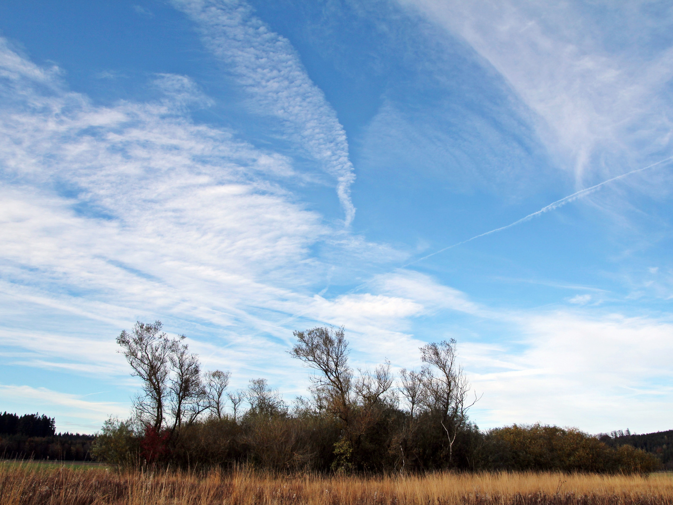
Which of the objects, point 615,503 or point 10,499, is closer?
point 10,499

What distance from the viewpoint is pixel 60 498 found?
24.7ft

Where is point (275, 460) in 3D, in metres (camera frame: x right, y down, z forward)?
(-3.75, 12.96, 25.27)

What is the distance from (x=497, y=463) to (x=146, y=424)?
27.3 meters

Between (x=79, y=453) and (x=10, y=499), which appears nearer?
(x=10, y=499)

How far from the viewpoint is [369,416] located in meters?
28.7

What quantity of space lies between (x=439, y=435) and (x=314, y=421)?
9672 mm

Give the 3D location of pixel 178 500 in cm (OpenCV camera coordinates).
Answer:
(-324, 514, 848)

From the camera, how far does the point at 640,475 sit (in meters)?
31.6

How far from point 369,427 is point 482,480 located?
1250cm

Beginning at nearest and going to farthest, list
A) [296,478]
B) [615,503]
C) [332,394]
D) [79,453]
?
[615,503], [296,478], [332,394], [79,453]

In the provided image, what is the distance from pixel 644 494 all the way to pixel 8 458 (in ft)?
64.0

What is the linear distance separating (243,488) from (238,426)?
23982 mm

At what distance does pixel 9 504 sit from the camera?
6774 millimetres

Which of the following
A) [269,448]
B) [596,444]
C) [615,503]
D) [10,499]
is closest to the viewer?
[10,499]

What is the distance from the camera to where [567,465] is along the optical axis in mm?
34355

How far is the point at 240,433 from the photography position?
31.0 meters

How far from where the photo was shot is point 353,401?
3020 cm

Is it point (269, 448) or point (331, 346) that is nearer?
point (269, 448)

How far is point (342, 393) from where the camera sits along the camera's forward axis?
30405 millimetres

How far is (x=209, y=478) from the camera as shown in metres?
13.2

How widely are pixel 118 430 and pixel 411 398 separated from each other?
2255 cm

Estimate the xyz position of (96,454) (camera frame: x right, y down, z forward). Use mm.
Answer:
(-17733, 15215, 30731)
